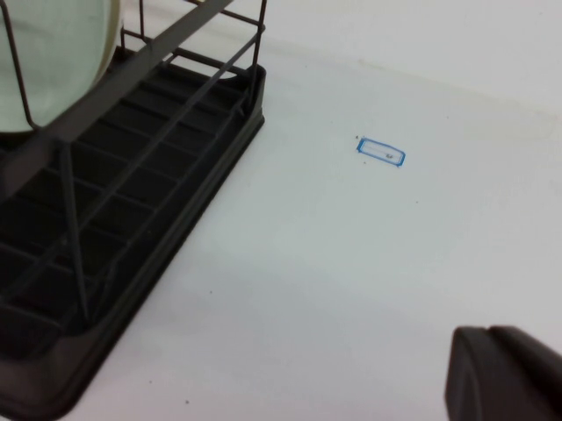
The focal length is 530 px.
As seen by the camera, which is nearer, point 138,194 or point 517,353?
point 517,353

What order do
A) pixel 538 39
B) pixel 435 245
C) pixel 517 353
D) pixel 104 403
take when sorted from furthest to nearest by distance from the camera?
pixel 538 39, pixel 435 245, pixel 104 403, pixel 517 353

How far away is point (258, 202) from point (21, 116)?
0.163 metres

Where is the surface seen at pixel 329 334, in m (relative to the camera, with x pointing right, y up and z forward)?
(0.033, -0.070, 0.314)

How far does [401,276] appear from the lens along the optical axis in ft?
1.158

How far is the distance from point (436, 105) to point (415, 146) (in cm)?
8.3

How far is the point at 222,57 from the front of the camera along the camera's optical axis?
0.532 metres

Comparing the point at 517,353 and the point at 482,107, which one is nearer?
the point at 517,353

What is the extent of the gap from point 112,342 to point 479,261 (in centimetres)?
25.1

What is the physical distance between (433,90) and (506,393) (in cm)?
50.1

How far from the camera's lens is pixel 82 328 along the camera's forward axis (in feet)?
0.907

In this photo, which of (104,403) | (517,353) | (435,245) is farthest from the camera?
(435,245)

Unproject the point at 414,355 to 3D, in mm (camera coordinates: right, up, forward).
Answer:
(83, -82, 313)

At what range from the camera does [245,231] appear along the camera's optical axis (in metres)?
0.362

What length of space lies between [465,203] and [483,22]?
0.733ft

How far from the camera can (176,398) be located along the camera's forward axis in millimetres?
277

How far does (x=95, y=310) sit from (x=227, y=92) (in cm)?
21.7

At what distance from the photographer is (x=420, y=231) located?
0.387 m

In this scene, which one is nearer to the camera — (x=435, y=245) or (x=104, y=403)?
(x=104, y=403)

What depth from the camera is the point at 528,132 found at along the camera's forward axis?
514 mm

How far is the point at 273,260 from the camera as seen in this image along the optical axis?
0.348 meters

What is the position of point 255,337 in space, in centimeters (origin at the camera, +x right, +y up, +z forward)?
(-1.0, -7.0, 30.6)

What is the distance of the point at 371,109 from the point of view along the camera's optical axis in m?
0.500
